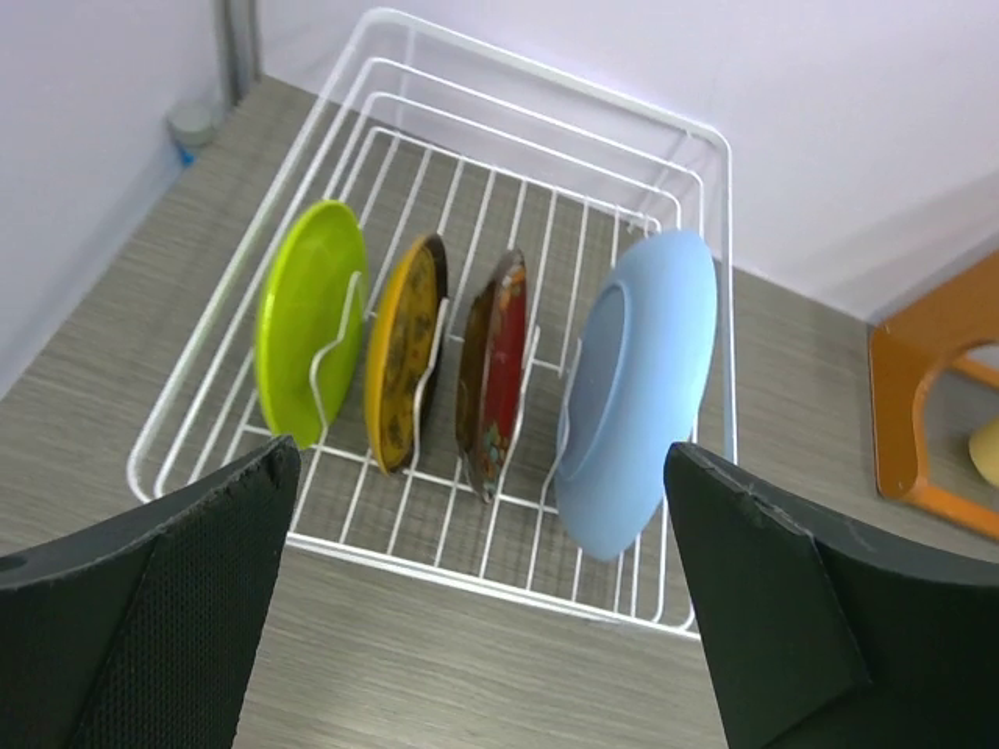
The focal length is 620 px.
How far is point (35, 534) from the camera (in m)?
0.344
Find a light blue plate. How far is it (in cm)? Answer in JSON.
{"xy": [643, 367], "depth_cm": 28.8}
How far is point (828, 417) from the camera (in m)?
0.543
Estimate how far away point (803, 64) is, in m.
0.436
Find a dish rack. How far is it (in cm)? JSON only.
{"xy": [439, 131], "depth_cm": 54.8}
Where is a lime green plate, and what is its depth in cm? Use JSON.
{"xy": [300, 312], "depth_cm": 34.4}
